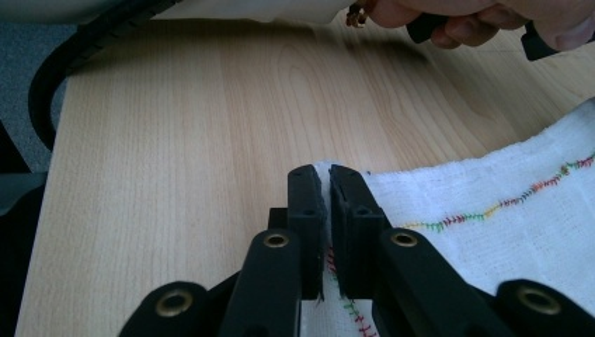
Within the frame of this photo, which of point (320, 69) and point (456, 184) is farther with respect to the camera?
point (320, 69)

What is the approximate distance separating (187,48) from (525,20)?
0.20 meters

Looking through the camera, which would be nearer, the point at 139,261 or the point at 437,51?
the point at 139,261

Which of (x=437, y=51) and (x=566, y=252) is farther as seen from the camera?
(x=437, y=51)

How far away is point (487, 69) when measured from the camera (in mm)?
235

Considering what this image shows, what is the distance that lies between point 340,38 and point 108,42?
0.15 metres

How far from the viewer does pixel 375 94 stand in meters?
0.20

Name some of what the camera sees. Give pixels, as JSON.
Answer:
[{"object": "black cable", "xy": [70, 56]}]

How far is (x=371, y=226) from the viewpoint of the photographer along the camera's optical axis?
0.247 ft

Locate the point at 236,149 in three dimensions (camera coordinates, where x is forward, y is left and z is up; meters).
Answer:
(0.161, 0.032, 0.010)

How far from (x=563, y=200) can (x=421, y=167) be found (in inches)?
3.14

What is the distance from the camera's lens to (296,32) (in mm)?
219

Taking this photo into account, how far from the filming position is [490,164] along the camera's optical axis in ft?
0.59

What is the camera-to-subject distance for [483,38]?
18.4 cm

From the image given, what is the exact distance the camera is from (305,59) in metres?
0.21

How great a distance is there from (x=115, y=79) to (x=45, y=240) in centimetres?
9.3

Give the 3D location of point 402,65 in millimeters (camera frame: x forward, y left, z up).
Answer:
(220, -76, 74)

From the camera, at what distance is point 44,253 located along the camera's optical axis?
0.399 feet
